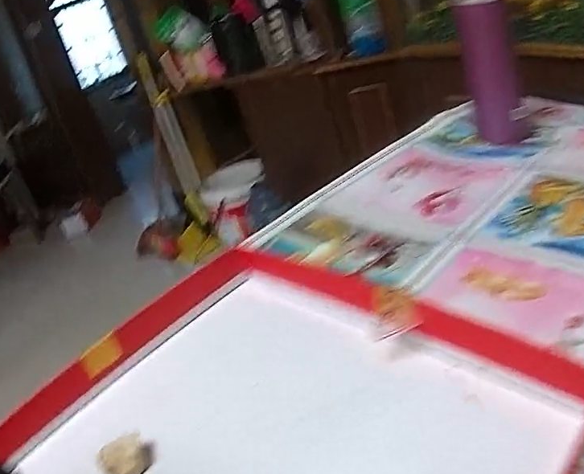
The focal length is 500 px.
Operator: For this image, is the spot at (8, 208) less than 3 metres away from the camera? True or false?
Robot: false
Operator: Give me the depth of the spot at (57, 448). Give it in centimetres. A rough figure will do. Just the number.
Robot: 26
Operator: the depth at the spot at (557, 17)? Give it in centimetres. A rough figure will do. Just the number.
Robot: 110
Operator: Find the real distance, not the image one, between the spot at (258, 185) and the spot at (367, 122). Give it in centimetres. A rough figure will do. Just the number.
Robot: 45
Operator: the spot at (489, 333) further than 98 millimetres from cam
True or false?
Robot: true
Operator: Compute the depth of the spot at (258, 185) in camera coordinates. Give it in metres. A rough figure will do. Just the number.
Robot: 1.74
